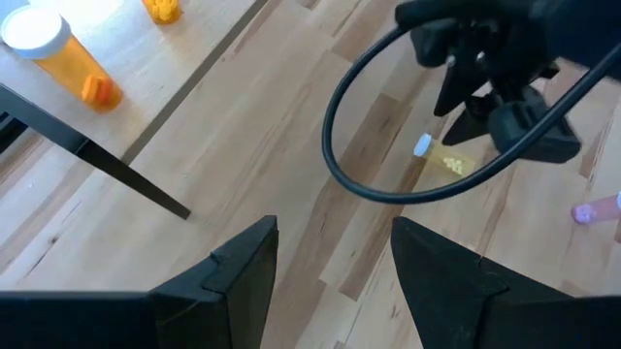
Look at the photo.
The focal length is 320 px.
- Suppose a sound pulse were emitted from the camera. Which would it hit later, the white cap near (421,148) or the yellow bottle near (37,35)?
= the white cap
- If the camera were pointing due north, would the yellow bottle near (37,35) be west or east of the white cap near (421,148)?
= west
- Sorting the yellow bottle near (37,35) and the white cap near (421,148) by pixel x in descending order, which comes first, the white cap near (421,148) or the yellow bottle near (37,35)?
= the white cap
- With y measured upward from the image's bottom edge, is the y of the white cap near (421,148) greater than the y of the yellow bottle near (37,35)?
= no
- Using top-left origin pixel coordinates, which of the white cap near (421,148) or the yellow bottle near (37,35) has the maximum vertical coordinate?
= the white cap
